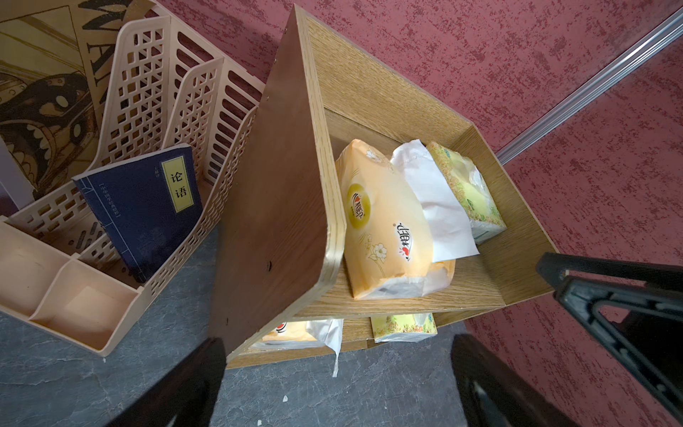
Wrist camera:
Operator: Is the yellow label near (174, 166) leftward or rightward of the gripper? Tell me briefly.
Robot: From what I can see, left.
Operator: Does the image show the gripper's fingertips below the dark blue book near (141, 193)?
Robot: Yes.
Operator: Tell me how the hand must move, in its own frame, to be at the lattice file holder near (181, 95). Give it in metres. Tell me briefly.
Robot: 0.203 metres left, 0.074 metres up and 0.277 metres forward, gripper frame.
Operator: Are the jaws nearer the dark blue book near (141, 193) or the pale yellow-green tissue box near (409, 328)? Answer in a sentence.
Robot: The answer is the pale yellow-green tissue box.
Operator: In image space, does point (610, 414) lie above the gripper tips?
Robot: No.
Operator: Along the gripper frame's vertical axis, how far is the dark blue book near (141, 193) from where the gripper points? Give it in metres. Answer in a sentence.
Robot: For the arm to point straight at the dark blue book near (141, 193), its up/down shift in the gripper's own frame is 0.040 metres down.
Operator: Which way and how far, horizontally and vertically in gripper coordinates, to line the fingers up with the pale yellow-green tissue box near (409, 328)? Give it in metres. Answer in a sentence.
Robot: The sideways and vertical offset from the gripper's axis to the pale yellow-green tissue box near (409, 328) is 0.099 metres right and 0.201 metres down.
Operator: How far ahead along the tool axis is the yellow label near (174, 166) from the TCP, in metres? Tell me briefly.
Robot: Roughly 0.281 metres ahead of the tips.
